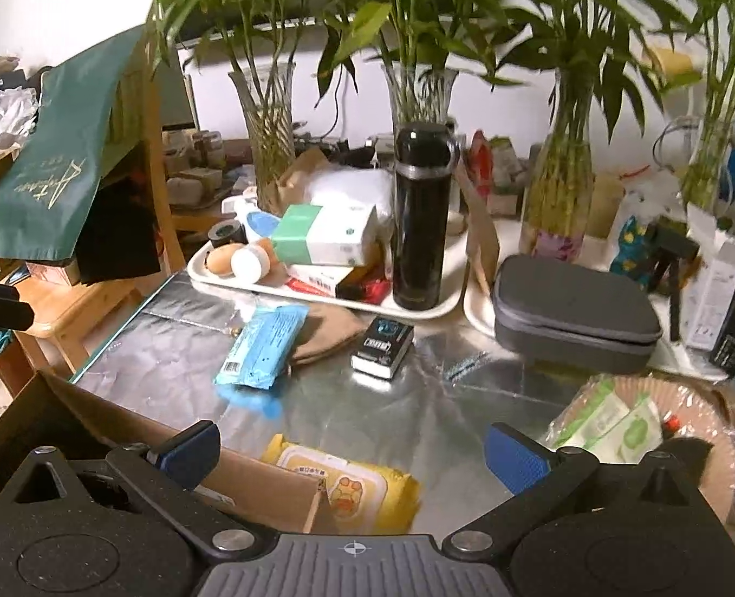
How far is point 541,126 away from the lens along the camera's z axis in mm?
906

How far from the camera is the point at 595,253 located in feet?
2.04

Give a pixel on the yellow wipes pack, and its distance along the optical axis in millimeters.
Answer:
(344,484), 309 millimeters

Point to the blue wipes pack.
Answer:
(263, 346)

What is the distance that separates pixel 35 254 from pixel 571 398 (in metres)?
0.98

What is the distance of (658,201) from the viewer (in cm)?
49.4

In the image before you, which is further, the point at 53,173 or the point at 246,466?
the point at 53,173

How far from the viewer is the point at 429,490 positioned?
0.35m

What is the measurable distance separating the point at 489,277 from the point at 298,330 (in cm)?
25.4

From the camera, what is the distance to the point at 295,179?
66.2 centimetres

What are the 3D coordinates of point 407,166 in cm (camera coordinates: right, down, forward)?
(4.3, -14.5, 42.7)

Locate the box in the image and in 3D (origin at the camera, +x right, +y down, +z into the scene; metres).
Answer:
(105, 427), at (-0.194, 0.093, 0.245)

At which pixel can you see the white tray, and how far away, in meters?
(454, 290), 0.554 meters

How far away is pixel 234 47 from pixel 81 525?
677mm

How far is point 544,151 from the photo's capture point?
535 millimetres

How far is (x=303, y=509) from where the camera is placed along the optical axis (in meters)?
0.21

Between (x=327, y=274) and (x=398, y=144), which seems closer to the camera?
(x=398, y=144)

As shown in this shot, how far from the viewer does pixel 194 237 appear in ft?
3.43

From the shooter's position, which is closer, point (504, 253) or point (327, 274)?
point (327, 274)

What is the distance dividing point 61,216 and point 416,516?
801 mm

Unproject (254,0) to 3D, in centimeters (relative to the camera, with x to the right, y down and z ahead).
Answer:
(-16.0, -44.3, 46.3)
